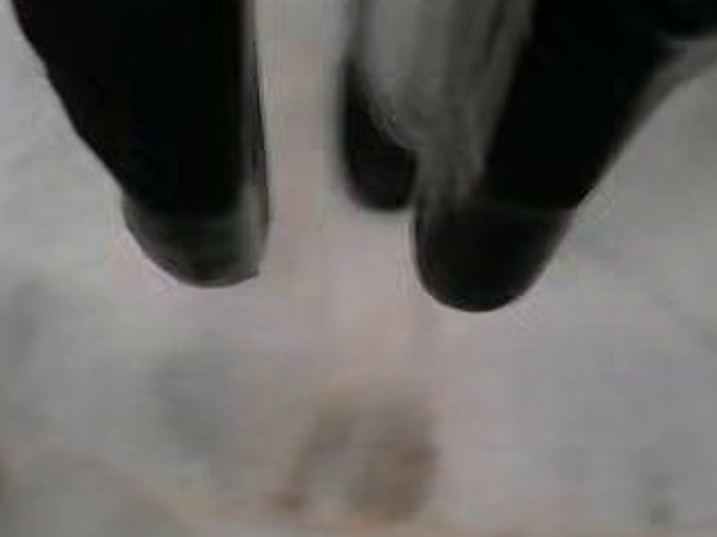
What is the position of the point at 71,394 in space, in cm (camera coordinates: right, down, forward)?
(-19.4, 8.6, 59.9)

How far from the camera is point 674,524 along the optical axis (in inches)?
24.56

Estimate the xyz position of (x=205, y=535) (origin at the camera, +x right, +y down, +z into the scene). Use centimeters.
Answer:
(-10.5, 18.4, 60.6)

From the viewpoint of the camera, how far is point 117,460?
602 mm

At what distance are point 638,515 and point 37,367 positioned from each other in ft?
1.393

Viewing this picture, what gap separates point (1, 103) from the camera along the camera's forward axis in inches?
23.03

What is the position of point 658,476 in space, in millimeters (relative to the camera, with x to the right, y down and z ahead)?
(207, 144, 620)

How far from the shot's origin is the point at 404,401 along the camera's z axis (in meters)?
0.608

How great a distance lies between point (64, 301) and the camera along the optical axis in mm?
594

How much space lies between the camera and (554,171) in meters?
0.072

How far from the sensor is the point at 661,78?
0.068 meters

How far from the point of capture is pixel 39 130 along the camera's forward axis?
0.587 meters

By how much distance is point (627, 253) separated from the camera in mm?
607
